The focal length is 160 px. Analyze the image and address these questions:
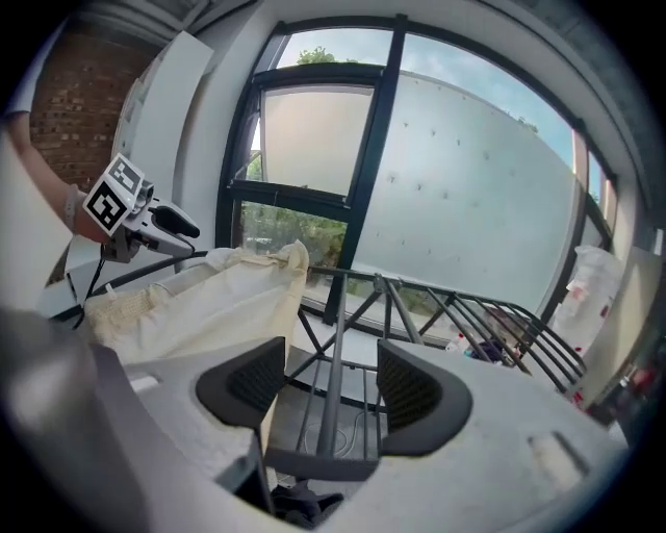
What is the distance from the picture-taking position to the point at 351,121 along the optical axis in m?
0.71

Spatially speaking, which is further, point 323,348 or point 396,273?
point 396,273

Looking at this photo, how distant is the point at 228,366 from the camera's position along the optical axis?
0.05 metres

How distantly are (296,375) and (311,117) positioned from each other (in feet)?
4.69

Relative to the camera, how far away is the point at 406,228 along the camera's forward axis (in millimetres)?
785

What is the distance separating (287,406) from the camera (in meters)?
0.69

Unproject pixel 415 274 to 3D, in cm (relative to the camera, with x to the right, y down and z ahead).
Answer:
(48.6, 6.7, 83.8)

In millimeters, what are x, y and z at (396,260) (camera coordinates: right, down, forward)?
(370, -10, 845)

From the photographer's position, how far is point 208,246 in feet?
2.98

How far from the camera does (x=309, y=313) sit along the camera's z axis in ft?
3.18

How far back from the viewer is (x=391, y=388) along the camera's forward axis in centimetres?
7.0

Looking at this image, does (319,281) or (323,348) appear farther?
(319,281)

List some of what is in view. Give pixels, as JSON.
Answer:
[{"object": "rack bar", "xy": [334, 343]}, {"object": "cloth", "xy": [198, 303]}]

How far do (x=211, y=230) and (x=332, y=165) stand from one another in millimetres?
885

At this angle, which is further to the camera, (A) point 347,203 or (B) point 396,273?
(B) point 396,273

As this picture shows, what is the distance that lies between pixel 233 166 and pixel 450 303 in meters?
1.32

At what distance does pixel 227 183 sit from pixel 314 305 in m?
0.98

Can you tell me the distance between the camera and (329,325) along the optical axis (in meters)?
0.92
